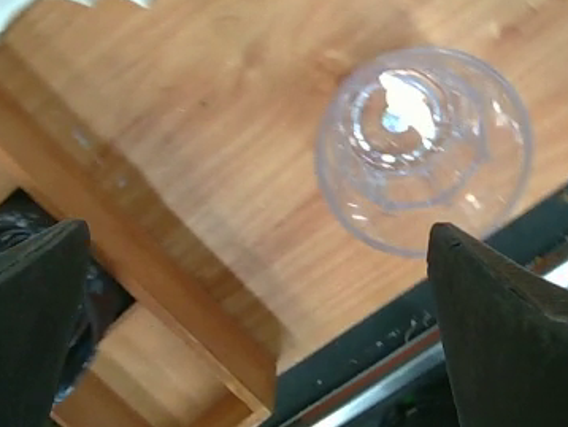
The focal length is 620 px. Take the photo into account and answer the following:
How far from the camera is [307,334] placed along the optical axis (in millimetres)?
362

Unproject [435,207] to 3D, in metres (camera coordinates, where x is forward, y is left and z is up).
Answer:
(0.334, -0.082, 0.004)

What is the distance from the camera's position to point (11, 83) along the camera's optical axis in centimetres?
32.6

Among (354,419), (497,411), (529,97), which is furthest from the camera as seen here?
(354,419)

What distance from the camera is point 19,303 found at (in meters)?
0.113

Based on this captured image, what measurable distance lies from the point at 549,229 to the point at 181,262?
0.208m

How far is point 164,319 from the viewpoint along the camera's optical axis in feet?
1.019

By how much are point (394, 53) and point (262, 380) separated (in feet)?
0.610

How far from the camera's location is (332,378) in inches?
15.47

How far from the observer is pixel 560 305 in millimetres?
95

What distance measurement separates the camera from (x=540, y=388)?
0.088m

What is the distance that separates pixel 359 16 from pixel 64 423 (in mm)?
262

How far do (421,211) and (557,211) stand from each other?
8.0 centimetres

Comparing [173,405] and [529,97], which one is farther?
[173,405]

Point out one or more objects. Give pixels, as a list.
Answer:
- wooden compartment tray (97, 243)

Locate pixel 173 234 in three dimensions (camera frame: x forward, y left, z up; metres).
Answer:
(0.347, 0.062, -0.011)

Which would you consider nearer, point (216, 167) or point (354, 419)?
point (216, 167)

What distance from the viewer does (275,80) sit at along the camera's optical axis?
0.318 meters
